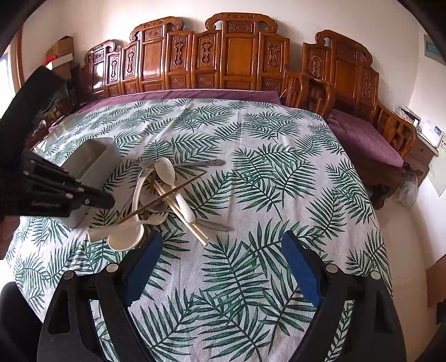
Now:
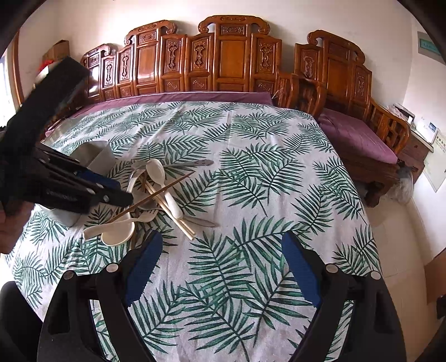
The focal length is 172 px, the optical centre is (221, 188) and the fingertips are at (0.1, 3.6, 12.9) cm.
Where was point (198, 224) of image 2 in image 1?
[211, 228]
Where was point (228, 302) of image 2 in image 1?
[244, 310]
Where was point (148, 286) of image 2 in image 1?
[159, 293]
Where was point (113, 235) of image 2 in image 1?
[121, 239]
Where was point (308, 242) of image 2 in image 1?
[323, 248]
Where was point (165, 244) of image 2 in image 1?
[177, 250]
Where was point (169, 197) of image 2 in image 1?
[180, 199]
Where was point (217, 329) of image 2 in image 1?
[232, 338]
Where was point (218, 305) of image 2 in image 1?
[233, 313]
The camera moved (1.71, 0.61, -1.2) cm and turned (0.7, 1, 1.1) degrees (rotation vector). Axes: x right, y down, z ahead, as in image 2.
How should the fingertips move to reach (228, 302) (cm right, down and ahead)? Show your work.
Match in image 1: (244, 310)
Lens distortion: too large to triangulate
Depth ≈ 16.8 cm
Right of the camera ≈ 0.8 cm
Down from the camera ≈ 13.3 cm
From the fingertips = (right, down, depth) − fingertips = (0.8, 13.3, 16.8) − (0.1, 3.6, 12.9) = (0.7, 9.7, 3.9) cm
Between the fingers? no
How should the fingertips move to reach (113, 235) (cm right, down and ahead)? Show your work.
Match in image 1: (121, 239)
Lens distortion: too large to triangulate
Depth ≈ 21.2 cm
Right of the camera ≈ -16.1 cm
Down from the camera ≈ 7.1 cm
From the fingertips = (right, down, depth) − fingertips = (-16.1, 7.1, 21.2) − (0.1, 3.6, 12.9) = (-16.2, 3.5, 8.3) cm
Between the fingers? no
